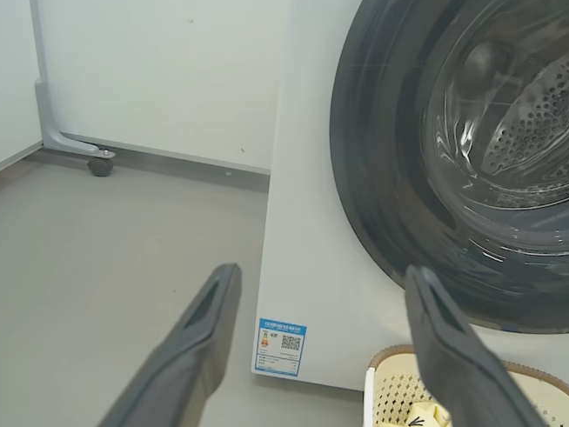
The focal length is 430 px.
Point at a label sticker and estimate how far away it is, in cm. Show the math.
Location: (281, 336)
Opposite edges: (257, 344), (301, 351)
Apparent size = √((301 - 257)² + (351 - 344)²) = 45 px
Real size ≈ 6.3 cm
Distance = focal length · real size / apparent size = 430 · 6.3 / 45 = 60.2 cm
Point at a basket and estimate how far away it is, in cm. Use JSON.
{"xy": [385, 405], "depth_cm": 60.5}
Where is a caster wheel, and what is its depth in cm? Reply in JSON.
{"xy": [99, 166], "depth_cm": 112.9}
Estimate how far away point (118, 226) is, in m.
0.948
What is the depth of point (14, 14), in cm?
92.1
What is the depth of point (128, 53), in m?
1.022
